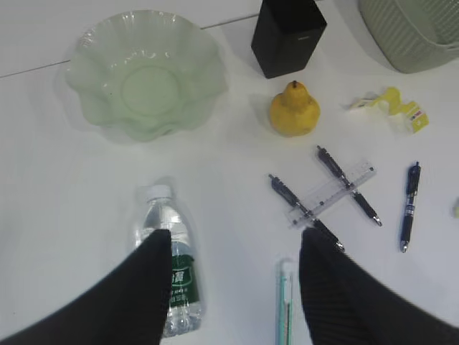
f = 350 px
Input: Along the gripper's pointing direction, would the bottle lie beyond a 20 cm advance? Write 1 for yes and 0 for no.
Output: 1
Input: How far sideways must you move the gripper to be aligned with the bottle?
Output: Left: 9.1 cm
